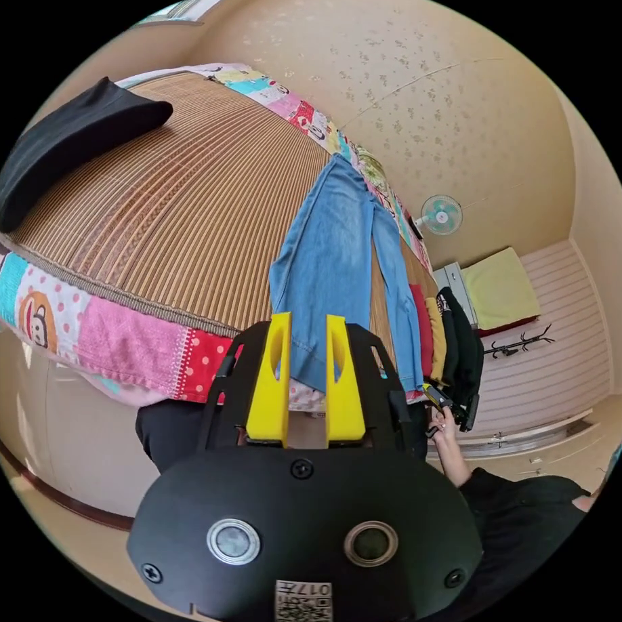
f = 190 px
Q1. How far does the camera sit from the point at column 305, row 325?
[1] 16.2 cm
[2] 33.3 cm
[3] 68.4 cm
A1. [2]

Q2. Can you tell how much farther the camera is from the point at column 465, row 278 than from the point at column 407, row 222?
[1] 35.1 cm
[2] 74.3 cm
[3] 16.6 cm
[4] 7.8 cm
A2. [2]

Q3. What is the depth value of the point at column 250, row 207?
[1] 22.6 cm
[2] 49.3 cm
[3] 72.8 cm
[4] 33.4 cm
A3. [4]

